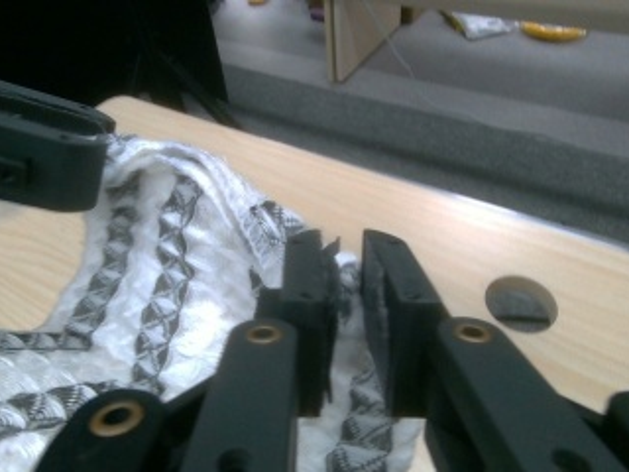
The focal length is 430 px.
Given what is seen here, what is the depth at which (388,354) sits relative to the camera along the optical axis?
0.272ft

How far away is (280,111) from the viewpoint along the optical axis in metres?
1.631

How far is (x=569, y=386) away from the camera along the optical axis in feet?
0.899

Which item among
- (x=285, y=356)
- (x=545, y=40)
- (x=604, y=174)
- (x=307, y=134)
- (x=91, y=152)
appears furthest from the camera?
(x=545, y=40)

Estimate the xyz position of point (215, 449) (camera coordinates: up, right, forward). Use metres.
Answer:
(-0.024, -0.011, 0.048)

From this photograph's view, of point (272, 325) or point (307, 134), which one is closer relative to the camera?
point (272, 325)

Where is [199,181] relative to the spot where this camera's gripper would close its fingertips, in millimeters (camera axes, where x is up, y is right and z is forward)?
(29, -49, 48)

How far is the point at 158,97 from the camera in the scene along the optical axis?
1466mm

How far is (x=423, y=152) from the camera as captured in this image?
1.397m

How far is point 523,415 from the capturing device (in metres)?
0.053

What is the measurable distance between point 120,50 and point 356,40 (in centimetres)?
87.4

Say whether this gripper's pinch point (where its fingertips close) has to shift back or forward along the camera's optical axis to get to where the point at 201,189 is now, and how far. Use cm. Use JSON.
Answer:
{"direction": "forward", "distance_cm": 4.7}

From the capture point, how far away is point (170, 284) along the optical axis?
16.4 cm

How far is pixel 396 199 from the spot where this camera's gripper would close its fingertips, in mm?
297

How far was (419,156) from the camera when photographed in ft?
4.559

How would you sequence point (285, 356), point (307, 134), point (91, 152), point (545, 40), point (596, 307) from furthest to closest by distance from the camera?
1. point (545, 40)
2. point (307, 134)
3. point (596, 307)
4. point (91, 152)
5. point (285, 356)

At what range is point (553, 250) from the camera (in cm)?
34.5

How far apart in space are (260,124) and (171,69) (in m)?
0.364

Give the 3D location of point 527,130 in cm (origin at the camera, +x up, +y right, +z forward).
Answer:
(34.6, 70.0, 142.0)

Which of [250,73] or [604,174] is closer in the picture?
[604,174]

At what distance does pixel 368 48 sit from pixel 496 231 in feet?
5.275

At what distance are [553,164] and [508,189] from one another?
0.187m

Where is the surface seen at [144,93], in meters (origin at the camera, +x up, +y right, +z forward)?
(0.485, -0.579, 1.429)

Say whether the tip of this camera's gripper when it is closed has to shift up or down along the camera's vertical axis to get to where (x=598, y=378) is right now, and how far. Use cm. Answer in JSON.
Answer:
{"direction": "down", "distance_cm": 8.3}

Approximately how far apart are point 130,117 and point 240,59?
1528mm

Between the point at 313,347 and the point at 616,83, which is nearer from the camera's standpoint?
the point at 313,347
